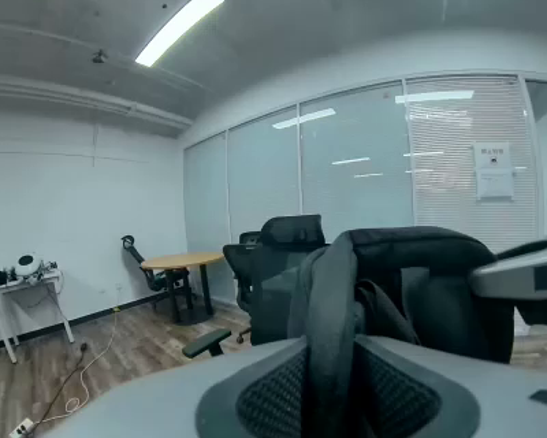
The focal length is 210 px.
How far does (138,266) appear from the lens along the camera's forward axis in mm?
2811

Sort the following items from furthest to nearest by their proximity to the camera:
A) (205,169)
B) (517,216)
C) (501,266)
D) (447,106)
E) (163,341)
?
(205,169) → (163,341) → (447,106) → (517,216) → (501,266)

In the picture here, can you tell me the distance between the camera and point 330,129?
1839 mm

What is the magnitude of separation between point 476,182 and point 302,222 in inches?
55.70

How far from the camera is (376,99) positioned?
5.110 ft

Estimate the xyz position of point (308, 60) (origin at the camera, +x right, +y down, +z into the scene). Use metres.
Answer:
(0.286, -1.729, 1.958)

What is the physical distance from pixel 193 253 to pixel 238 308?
0.935m

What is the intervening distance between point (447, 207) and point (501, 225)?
18.41 inches

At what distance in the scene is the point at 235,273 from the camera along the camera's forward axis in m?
1.701

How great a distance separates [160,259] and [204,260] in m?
0.731

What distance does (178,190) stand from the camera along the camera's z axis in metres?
3.321

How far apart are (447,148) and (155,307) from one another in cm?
381.2

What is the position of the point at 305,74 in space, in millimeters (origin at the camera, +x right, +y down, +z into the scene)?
(268, -1555, 1983)

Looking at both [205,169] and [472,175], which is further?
[205,169]

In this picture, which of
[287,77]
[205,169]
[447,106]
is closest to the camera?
[447,106]

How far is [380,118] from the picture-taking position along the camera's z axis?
1546mm

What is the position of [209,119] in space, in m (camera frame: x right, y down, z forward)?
(-0.947, -1.403, 2.896)

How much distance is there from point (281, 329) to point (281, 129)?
6.426 ft

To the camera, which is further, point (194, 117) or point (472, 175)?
point (194, 117)

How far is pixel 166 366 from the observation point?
143.4 cm

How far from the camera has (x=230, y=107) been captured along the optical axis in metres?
2.649

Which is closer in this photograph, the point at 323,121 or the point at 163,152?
the point at 323,121

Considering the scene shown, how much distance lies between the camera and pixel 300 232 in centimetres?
98.6
